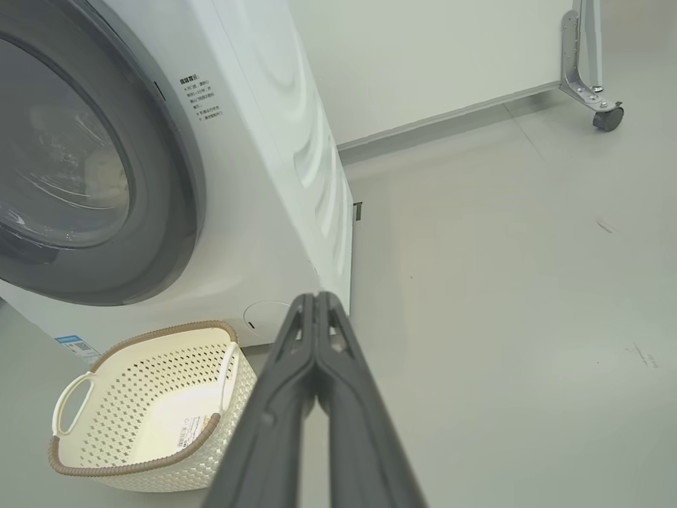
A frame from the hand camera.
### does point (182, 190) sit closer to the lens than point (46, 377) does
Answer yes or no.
yes

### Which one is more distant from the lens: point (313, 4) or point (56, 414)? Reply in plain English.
Of point (313, 4) and point (56, 414), the camera is farther from point (313, 4).

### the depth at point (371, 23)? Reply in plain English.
The distance between the lens and point (371, 23) is 93 centimeters.

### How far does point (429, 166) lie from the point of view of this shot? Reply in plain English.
Point (429, 166) is at a depth of 103 centimeters.

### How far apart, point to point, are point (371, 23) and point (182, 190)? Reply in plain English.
Measured point to point, point (371, 23) and point (182, 190) are 75 centimeters apart.

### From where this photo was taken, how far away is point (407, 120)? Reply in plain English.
Point (407, 120) lies at roughly 109 centimeters from the camera.

